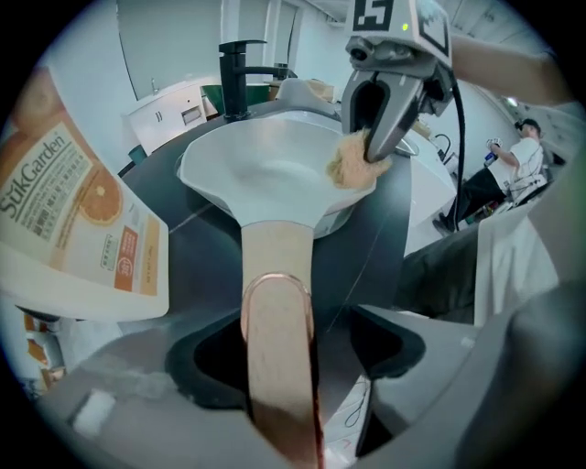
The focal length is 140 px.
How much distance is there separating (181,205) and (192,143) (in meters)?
0.118

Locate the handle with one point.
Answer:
(276, 265)

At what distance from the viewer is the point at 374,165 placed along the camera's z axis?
13.2cm

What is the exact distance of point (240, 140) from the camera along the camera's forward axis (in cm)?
22.9

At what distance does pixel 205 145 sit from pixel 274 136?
5.47 inches

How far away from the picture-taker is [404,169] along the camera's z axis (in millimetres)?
245

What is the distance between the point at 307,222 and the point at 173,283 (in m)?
0.141

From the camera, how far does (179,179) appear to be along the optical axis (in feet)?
0.532

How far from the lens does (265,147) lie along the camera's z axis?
24.9 cm

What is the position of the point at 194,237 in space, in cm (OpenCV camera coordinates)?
(-10.8, -0.1, 12.7)

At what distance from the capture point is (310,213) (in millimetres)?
118

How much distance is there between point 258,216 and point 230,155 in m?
0.201

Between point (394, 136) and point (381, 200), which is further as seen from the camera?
point (381, 200)

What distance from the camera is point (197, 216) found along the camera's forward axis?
138mm

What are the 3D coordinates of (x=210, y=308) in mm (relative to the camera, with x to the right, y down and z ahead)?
(-76, 61, 103)

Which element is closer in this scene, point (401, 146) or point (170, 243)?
point (170, 243)

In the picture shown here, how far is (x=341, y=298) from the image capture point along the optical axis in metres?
0.123

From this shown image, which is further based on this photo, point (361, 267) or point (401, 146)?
point (401, 146)
